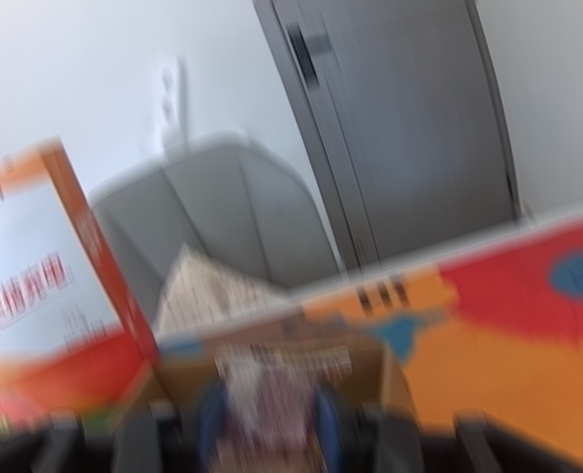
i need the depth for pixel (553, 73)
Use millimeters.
1236
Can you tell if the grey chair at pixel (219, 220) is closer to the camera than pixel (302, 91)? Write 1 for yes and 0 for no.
1
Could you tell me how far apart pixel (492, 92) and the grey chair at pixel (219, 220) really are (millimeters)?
1430
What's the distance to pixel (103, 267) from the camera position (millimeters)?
424
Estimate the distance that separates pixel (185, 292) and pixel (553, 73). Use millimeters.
1298
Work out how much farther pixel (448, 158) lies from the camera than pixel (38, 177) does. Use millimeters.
1521
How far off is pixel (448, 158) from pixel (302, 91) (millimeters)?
686
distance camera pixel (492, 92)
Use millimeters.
1754
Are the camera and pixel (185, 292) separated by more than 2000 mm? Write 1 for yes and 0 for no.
0
